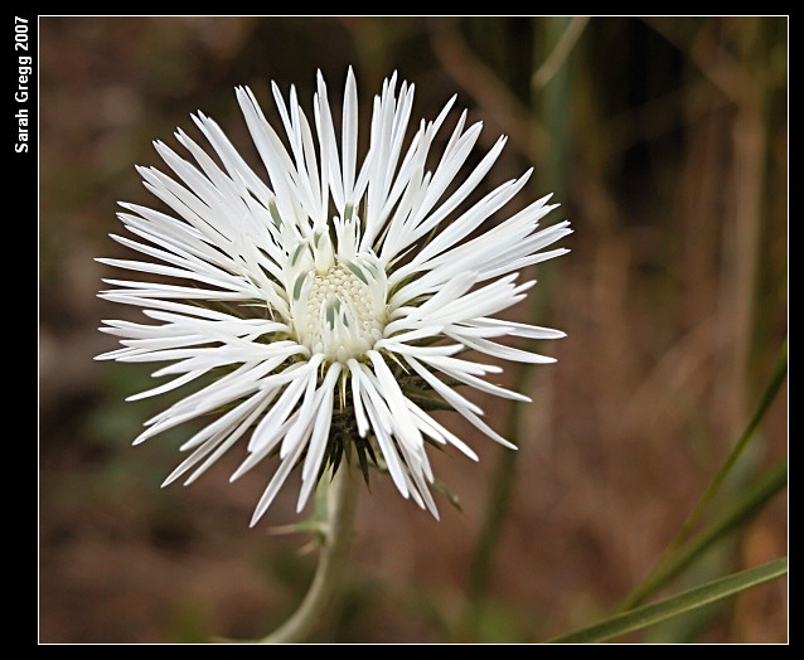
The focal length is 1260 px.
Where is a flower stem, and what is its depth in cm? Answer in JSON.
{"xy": [327, 559], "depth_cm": 10.8}
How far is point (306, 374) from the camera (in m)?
0.10
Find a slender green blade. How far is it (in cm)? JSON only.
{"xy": [674, 605], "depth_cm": 10.1}
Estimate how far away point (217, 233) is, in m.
0.10
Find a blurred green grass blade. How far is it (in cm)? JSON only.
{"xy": [710, 493], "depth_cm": 11.1}
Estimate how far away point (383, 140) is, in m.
0.10
